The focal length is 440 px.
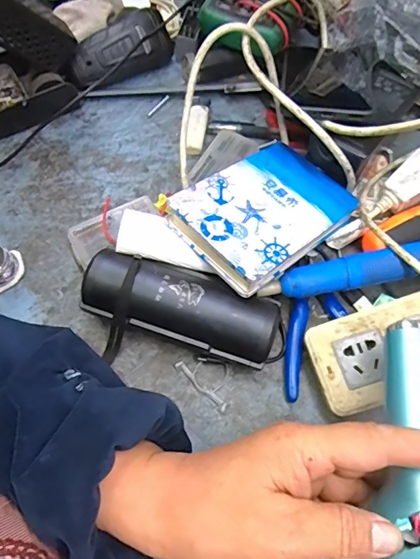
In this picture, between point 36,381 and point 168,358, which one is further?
point 168,358

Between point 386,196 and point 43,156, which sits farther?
point 43,156

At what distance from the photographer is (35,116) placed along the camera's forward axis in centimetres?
43.2

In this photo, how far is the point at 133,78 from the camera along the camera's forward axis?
469 millimetres

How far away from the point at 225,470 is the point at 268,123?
1.173ft

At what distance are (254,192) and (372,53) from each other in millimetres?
227

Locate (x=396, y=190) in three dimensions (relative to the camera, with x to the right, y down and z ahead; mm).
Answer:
(163, -78, 380)

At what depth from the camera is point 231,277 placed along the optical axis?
318mm

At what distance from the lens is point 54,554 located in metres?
0.249

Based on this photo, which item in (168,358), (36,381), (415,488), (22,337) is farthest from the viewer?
(168,358)

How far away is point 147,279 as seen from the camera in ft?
1.079

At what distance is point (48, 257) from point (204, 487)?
10.05 inches

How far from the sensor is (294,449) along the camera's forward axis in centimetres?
21.8

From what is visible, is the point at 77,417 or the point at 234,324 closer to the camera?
the point at 77,417

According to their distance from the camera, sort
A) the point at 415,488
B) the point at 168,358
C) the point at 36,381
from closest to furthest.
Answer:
the point at 415,488 → the point at 36,381 → the point at 168,358

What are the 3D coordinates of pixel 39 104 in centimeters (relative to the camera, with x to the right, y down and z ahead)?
(-16.4, -16.9, 42.2)

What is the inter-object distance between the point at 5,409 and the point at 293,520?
16.6 centimetres

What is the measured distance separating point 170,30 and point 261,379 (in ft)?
1.291

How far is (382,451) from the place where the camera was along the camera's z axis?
21.5cm

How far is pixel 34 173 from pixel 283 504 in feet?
1.204

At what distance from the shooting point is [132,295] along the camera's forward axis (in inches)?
12.85

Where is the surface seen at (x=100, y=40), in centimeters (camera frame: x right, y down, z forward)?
(-11.0, -24.2, 44.2)

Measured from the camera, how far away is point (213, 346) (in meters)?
0.329
